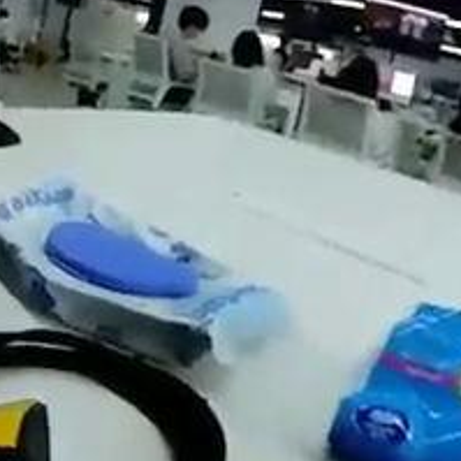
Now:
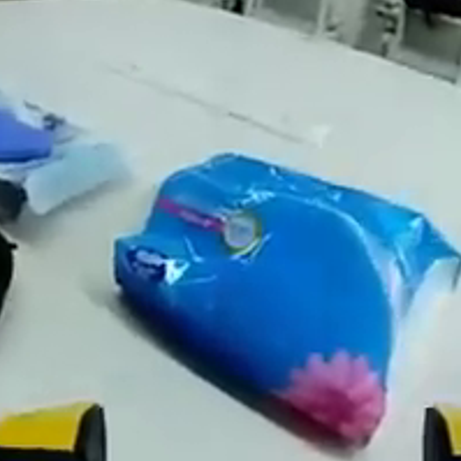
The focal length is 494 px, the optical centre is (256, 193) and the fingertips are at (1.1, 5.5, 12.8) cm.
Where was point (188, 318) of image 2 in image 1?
out of view
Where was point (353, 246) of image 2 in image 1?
out of view
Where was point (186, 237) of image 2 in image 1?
[414, 392]
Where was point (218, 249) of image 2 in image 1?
[455, 403]
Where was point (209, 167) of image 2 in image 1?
[434, 322]
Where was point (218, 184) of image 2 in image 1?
[446, 338]
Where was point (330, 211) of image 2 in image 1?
out of view
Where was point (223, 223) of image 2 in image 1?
[457, 377]
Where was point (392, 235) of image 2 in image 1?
out of view
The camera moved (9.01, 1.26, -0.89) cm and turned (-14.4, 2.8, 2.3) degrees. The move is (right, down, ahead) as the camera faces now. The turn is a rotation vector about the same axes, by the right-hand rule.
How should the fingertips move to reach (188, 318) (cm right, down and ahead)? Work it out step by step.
Same point in image 1: out of view, so can't triangulate
Depth by eye ~ 19.4 cm
Right of the camera ~ -2.8 cm
Down from the camera ~ 5.1 cm
Offset = (right, down, depth) - fingertips = (-2.8, 5.1, 19.4) - (1.1, 5.5, 12.8) = (-3.9, -0.4, 6.6) cm
Would the fingertips close on that exact spot? no
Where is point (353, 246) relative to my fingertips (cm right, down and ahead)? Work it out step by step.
Same point in image 1: out of view, so can't triangulate
Depth by eye ~ 17.9 cm
Right of the camera = (x - centre x) * depth / focal length = (353 - 256) * 17.9 / 494 = 3.5 cm
Down from the camera = (y - centre y) * depth / focal length = (246 - 193) * 17.9 / 494 = 1.9 cm
Offset = (right, down, depth) - fingertips = (3.5, 1.9, 17.9) - (1.1, 5.5, 12.8) = (2.4, -3.6, 5.1) cm
Would the fingertips close on that exact spot? no
